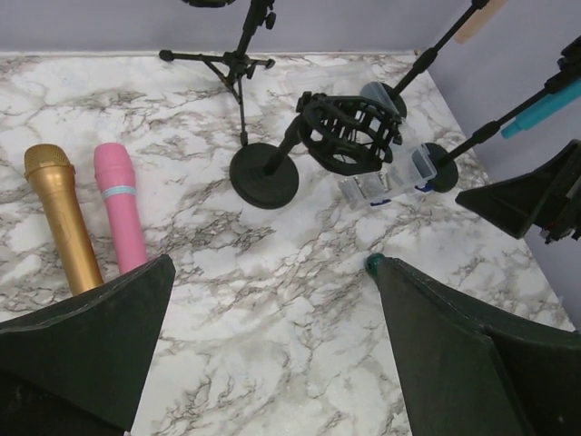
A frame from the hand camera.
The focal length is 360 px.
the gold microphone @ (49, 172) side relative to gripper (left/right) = left
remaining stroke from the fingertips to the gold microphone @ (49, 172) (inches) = 8
